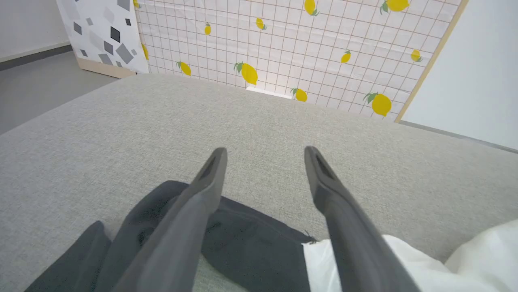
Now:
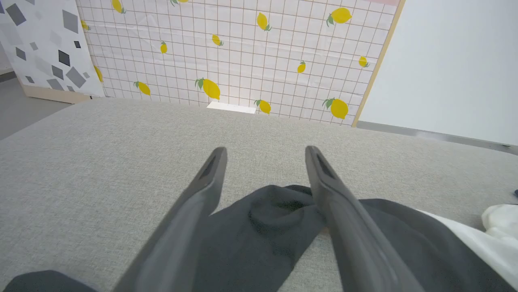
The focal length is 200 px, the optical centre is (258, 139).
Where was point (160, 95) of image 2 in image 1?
[199, 76]
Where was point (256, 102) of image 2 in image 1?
[293, 90]
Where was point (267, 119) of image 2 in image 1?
[311, 106]
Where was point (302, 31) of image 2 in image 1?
[351, 18]
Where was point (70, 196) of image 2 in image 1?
[129, 157]
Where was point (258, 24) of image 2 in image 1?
[305, 8]
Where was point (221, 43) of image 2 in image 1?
[265, 27]
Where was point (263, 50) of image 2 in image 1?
[306, 37]
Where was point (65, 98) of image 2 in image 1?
[113, 73]
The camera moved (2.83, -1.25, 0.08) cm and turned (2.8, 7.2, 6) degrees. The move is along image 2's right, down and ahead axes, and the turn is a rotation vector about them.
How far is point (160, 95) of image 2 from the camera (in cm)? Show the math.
In image 1: (199, 76)
Lens distortion: small
Without the rotation = (199, 76) rotated by (-2.8, -7.2, -6) degrees = (165, 92)
Disparity in x = 165 - 160 = 5 px, too small to triangulate
Estimated depth ≈ 93.7 cm
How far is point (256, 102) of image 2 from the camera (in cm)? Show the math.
In image 1: (293, 90)
Lens distortion: small
Without the rotation = (293, 90) rotated by (-2.8, -7.2, -6) degrees = (263, 99)
Disparity in x = 263 - 256 = 7 px, too small to triangulate
Estimated depth ≈ 89.8 cm
